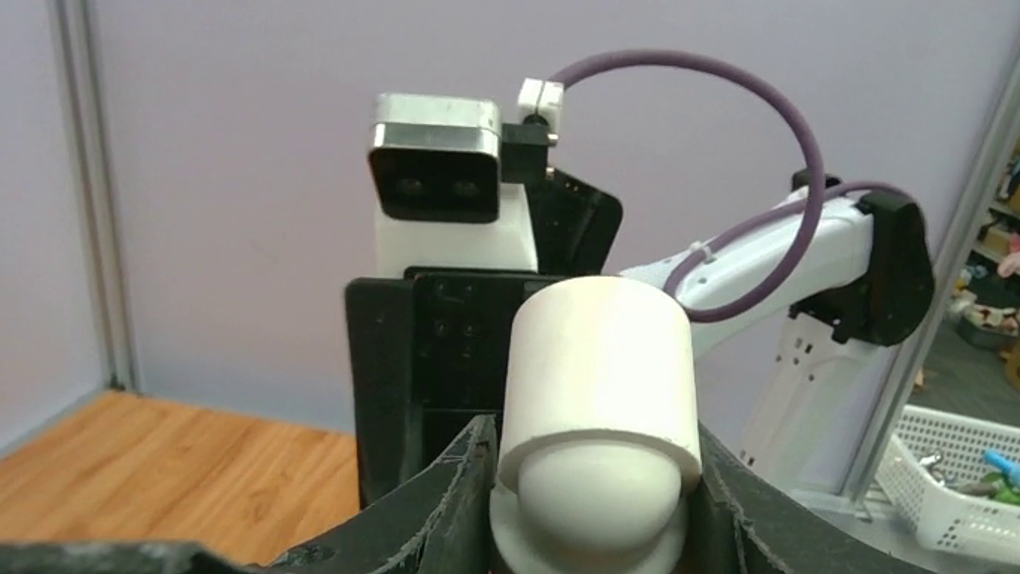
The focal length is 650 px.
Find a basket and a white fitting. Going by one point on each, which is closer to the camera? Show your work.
Basket: at (963, 525), depth ≈ 80.0 cm
White fitting: at (599, 470), depth ≈ 10.8 cm
Comparison: 10.8 < 80.0
Closer: white fitting
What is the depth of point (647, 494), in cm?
9.7
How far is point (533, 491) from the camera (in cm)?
9.7
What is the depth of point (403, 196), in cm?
22.2
